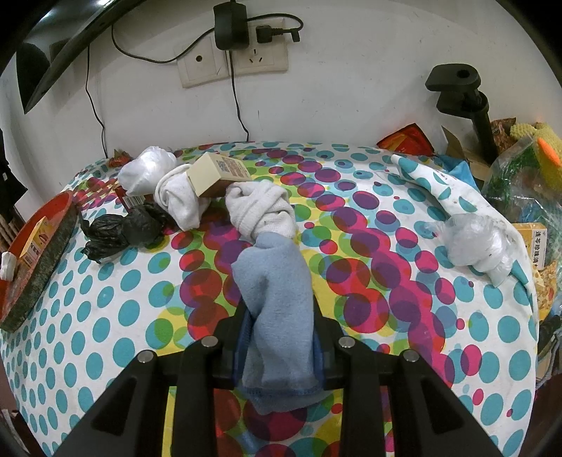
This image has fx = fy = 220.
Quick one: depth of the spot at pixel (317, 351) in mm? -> 79
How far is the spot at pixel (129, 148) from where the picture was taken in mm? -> 362
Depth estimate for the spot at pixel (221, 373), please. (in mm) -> 65
